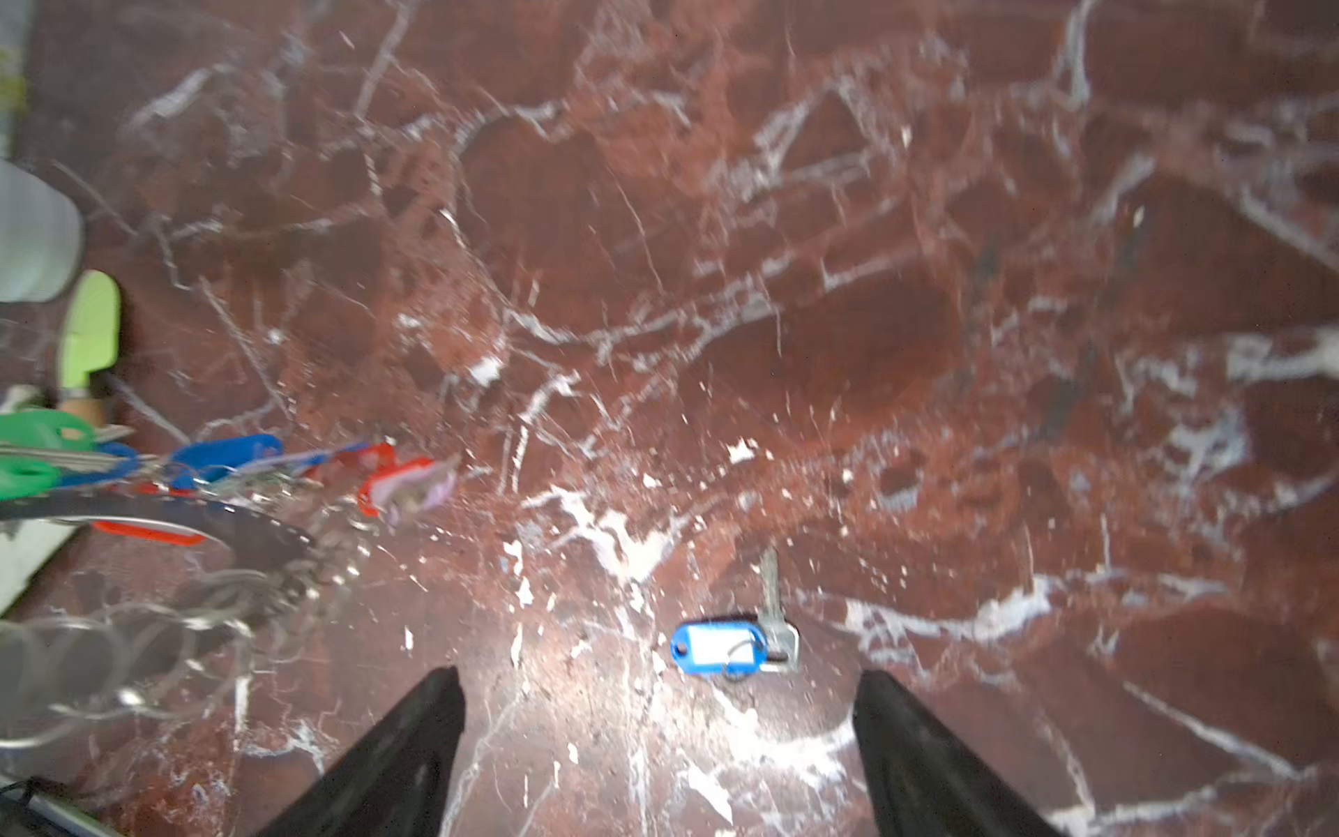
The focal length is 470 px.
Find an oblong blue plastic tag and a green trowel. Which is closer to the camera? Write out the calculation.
Oblong blue plastic tag: pixel (708, 646), depth ≈ 23.5 cm
Green trowel: pixel (100, 329), depth ≈ 37.1 cm
Compare the depths: 23.5 < 37.1
Closer to the camera: oblong blue plastic tag
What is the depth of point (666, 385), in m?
0.255
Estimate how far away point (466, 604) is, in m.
0.277
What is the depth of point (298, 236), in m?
0.333
